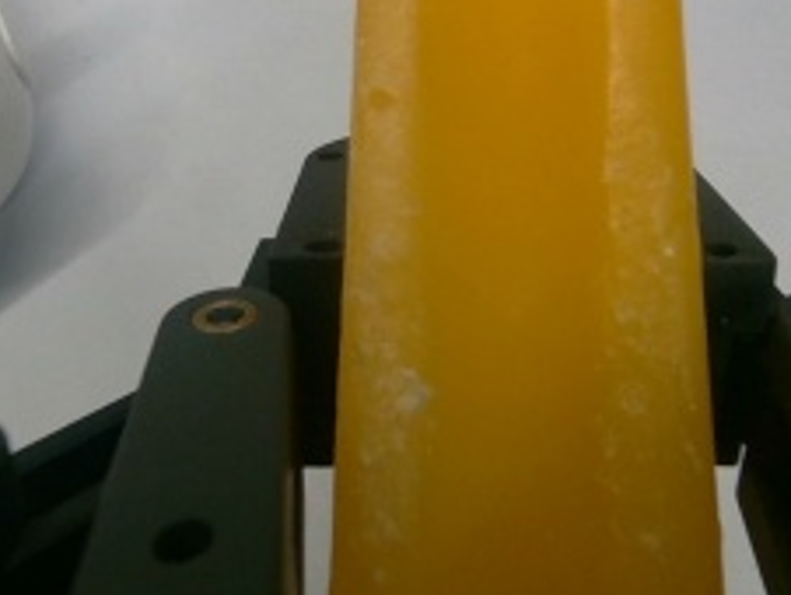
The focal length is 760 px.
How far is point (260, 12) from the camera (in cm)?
24.7
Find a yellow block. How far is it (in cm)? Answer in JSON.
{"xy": [526, 523], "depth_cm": 6.6}
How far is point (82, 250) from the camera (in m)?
0.217
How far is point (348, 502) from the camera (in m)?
0.068
